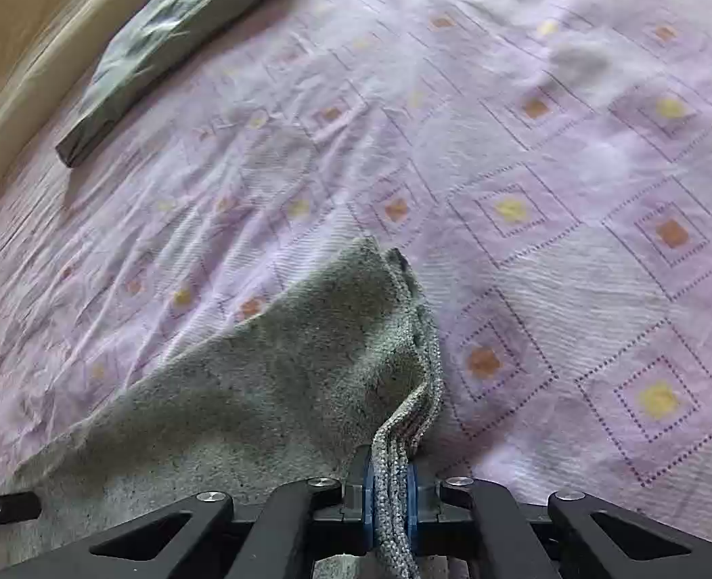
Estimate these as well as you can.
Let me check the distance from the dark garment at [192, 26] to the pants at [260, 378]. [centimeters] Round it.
37 centimeters
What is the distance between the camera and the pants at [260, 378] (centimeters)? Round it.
20 centimeters
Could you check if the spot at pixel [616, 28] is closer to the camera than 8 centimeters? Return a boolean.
false
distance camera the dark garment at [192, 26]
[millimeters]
409 millimeters
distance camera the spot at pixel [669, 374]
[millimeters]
130 millimeters
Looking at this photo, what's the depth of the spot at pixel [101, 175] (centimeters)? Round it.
42 centimeters
